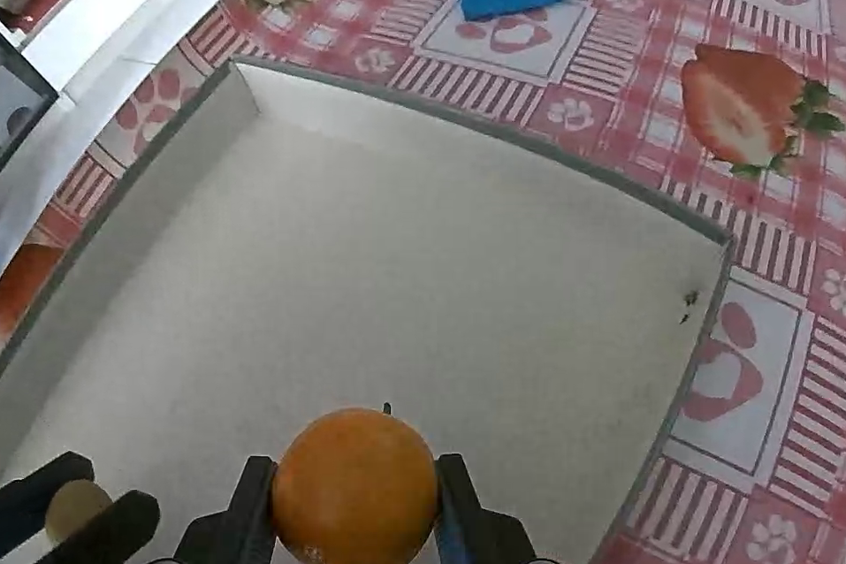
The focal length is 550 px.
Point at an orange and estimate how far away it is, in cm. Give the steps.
Pixel: (356, 482)
Edges: (280, 464), (432, 525)
Apparent size = √((432 − 280)² + (525 − 464)²) = 164 px
Real size ≈ 3.2 cm
Distance from the camera = focal length × real size / apparent size = 550 × 3.2 / 164 = 10.7 cm
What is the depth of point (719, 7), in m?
0.196
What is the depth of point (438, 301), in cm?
17.9
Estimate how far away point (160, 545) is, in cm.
17.2
